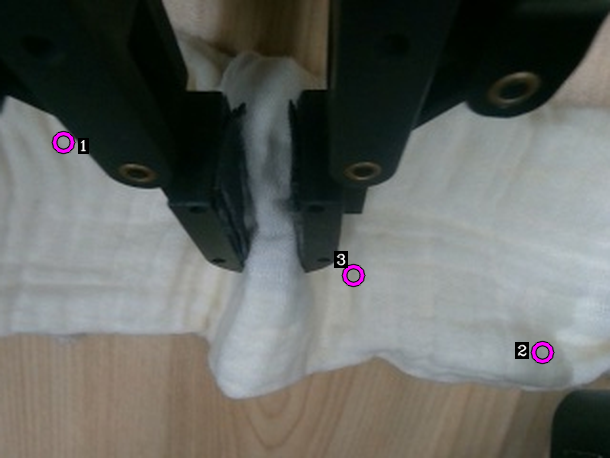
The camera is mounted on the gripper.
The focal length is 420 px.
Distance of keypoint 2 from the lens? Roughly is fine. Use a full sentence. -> The z-distance from the camera to keypoint 2 is 10cm.
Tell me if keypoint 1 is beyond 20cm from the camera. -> No
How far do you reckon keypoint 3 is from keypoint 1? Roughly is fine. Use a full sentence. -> The vector from keypoint 3 to keypoint 1 has a length of 8cm.
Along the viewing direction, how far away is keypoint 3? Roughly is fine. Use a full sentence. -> The distance between the lens and keypoint 3 is 10cm.
